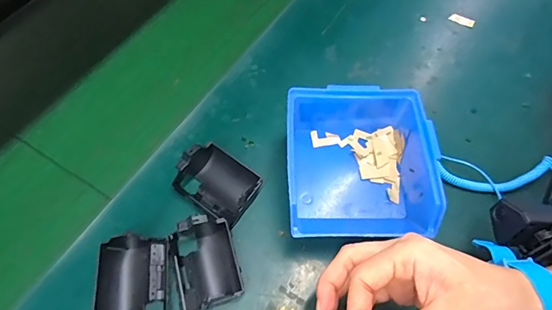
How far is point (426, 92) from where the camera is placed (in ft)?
1.46

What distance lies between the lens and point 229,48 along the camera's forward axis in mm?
488

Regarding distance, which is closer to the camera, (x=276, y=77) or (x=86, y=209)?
(x=86, y=209)

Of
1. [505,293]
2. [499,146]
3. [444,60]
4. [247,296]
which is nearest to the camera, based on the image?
[505,293]

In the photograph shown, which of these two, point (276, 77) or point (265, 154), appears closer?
point (265, 154)

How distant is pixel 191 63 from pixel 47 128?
0.569ft

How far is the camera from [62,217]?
374mm

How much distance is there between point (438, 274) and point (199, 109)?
0.28 metres

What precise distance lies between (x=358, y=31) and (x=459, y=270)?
0.33 meters

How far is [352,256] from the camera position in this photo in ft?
0.92

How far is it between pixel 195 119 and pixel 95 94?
131 millimetres

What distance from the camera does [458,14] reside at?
50.5cm

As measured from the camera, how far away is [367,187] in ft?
1.24

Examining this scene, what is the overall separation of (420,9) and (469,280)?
0.39 m

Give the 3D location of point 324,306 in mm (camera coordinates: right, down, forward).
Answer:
(33, 104, 268)

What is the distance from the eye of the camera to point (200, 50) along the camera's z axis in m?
0.48

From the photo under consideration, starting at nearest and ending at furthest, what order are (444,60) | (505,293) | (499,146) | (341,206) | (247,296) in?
1. (505,293)
2. (247,296)
3. (341,206)
4. (499,146)
5. (444,60)

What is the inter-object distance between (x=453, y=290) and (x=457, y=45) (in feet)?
1.14

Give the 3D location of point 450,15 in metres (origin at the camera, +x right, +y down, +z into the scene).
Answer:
(0.226, -0.181, 0.505)

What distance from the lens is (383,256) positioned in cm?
25.5

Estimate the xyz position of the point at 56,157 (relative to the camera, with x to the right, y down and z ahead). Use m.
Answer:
(-0.225, 0.003, 0.399)

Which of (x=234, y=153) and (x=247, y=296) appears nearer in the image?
(x=247, y=296)

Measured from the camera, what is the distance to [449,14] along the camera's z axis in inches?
19.91
